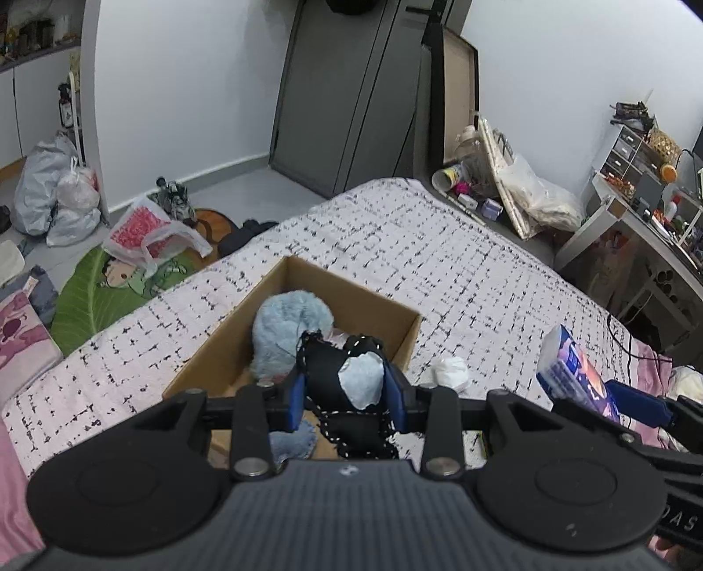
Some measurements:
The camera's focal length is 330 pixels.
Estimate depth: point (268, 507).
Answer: 1.9 inches
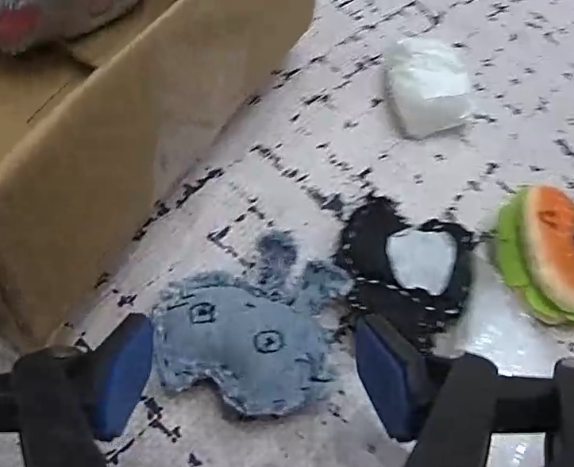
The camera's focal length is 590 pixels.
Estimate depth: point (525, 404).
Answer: 3.6 inches
